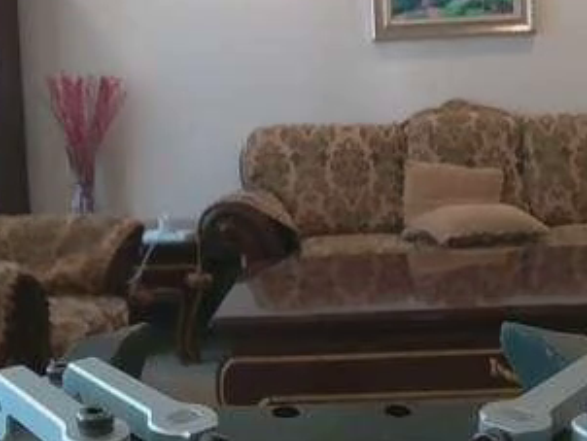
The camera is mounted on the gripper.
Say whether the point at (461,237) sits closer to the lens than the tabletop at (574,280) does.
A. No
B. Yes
A
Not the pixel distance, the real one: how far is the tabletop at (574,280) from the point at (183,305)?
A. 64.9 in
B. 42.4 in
A
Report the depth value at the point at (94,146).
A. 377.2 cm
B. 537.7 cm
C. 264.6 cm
A
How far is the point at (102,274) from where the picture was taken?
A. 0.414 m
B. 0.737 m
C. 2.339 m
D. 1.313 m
C
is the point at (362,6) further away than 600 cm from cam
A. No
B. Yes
A
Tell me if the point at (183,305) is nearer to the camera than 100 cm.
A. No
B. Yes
A
